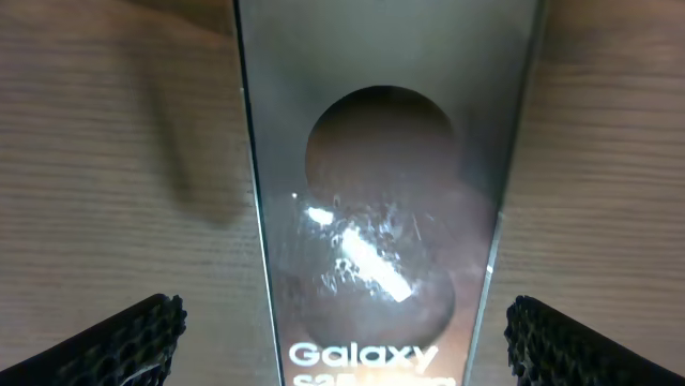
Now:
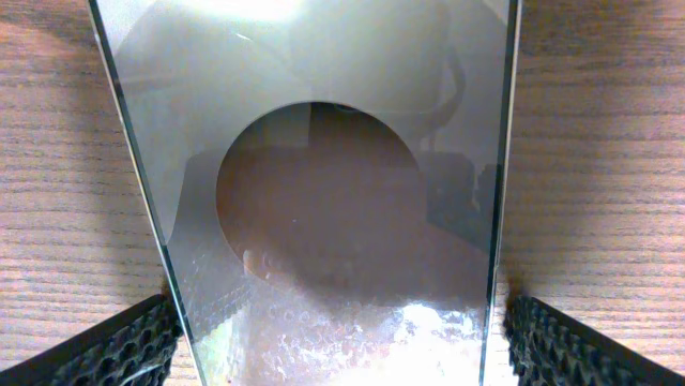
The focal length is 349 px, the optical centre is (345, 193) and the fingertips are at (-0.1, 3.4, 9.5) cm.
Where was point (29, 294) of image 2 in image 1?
[132, 225]
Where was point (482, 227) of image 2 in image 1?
[490, 185]
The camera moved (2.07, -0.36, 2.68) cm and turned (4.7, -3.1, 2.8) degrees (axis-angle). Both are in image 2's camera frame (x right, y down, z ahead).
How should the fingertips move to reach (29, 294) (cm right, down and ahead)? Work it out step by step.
Match in image 1: (132, 225)
Lens distortion: small
Without the rotation = (132, 225) rotated by (-4.7, 3.1, -2.8) degrees = (157, 262)
Parallax in x = 157 - 29 = 128 px
Pixels from centre = 157 - 345 = -188 px
Depth = (focal length × move right - pixels from centre × move ahead) / parallax = (349 × 2.07 - (-188) × 2.68) / 128 = (722.43 - (-503.84)) / 128 = 1226.27 / 128 = 9.6 cm
Right of the camera = (x - centre x) × depth / focal length = (29 - 345) × 9.6 / 349 = -8.7 cm
Down from the camera = (y - centre y) × depth / focal length = (294 - 193) × 9.6 / 349 = 2.8 cm
From the fingertips = (right, down, depth) - fingertips = (-8.7, 2.8, 9.6) - (-0.1, 3.4, 9.5) = (-8.6, -0.6, 0.1) cm
Between the fingers? no
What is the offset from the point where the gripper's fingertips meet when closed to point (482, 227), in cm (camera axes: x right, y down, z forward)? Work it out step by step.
Match in image 1: (490, 185)
Lens distortion: small
Without the rotation = (490, 185) rotated by (-4.7, 3.1, -2.8) degrees = (513, 206)
Parallax in x = 513 - 482 = 31 px
Pixels from centre = 513 - 345 = 168 px
Depth = (focal length × move right - pixels from centre × move ahead) / parallax = (349 × 2.07 - 168 × 2.68) / 31 = (722.43 - 450.24) / 31 = 272.19 / 31 = 8.8 cm
Right of the camera = (x - centre x) × depth / focal length = (482 - 345) × 8.8 / 349 = 3.5 cm
Down from the camera = (y - centre y) × depth / focal length = (227 - 193) × 8.8 / 349 = 0.9 cm
From the fingertips = (right, down, depth) - fingertips = (3.5, 0.9, 8.8) - (-0.1, 3.4, 9.5) = (3.6, -2.5, -0.7) cm
Between the fingers? no
